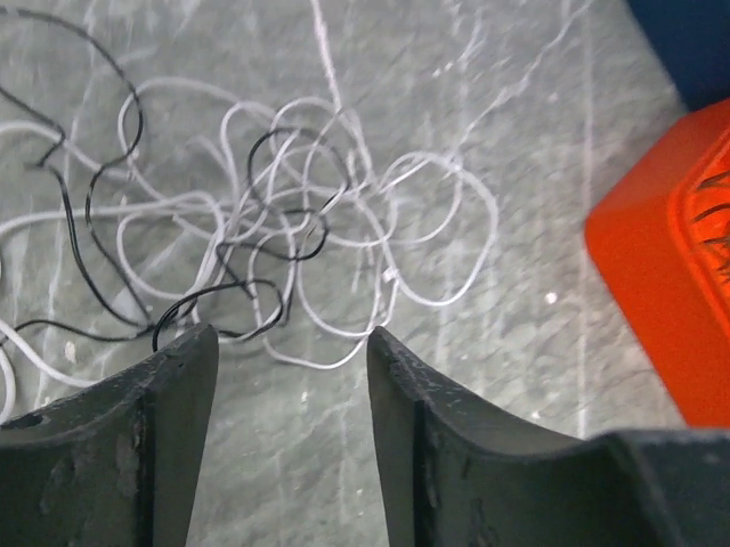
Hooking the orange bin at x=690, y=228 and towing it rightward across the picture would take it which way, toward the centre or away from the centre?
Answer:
away from the centre
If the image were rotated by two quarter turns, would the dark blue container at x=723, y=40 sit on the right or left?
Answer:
left
